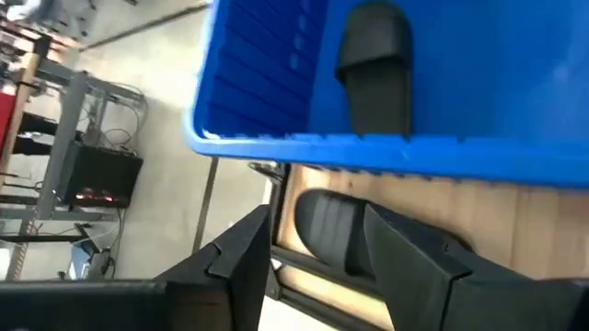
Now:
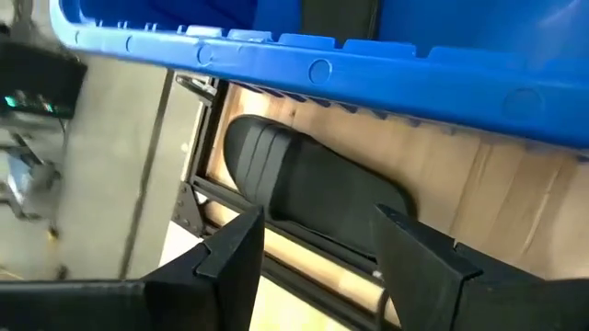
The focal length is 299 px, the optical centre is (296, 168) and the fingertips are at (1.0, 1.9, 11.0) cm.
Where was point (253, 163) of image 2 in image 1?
[325, 227]
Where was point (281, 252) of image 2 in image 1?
[355, 308]
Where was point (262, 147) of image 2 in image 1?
[332, 213]
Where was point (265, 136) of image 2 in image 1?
[333, 203]
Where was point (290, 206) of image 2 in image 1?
[360, 260]
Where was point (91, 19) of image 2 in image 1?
[215, 134]
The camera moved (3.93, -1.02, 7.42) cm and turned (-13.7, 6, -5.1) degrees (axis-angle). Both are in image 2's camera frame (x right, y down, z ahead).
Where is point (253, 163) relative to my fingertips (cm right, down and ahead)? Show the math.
In image 1: (325, 227)
Lens distortion: small
With the camera's turn undone = (325, 227) rotated by (13.7, -6, 5.1) degrees = (291, 156)
Disparity in x = 291 - 253 = 38 px
Pixels from centre = 291 - 296 = -5 px
Depth = (focal length * move right - pixels from centre * move ahead) / disparity = (299 * 3.93 - (-5) * 7.42) / 38 = (1175.07 - (-37.1)) / 38 = 1212.17 / 38 = 31.9 cm
Right of the camera = (x - centre x) * depth / focal length = (253 - 296) * 31.9 / 299 = -4.6 cm
Down from the camera = (y - centre y) * depth / focal length = (163 - 168) * 31.9 / 299 = -0.5 cm
From the fingertips = (right, down, depth) - fingertips = (-4.6, -0.5, 31.9) - (1.0, 1.9, 11.0) = (-5.6, -2.4, 20.9) cm
Is that point where the fingertips would close? no
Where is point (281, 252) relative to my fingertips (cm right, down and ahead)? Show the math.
In image 1: (355, 308)
Lens distortion: small
With the camera's turn undone = (355, 308) rotated by (13.7, -6, 5.1) degrees = (311, 230)
Disparity in x = 311 - 281 = 30 px
Pixels from centre = 311 - 296 = 15 px
Depth = (focal length * move right - pixels from centre * move ahead) / disparity = (299 * 3.93 - 15 * 7.42) / 30 = (1175.07 - 111.3) / 30 = 1063.77 / 30 = 35.5 cm
Right of the camera = (x - centre x) * depth / focal length = (281 - 296) * 35.5 / 299 = -1.8 cm
Down from the camera = (y - centre y) * depth / focal length = (252 - 168) * 35.5 / 299 = 10.0 cm
From the fingertips = (right, down, depth) - fingertips = (-1.8, 10.0, 35.5) - (1.0, 1.9, 11.0) = (-2.8, 8.1, 24.5) cm
Is that point where the fingertips would close? no
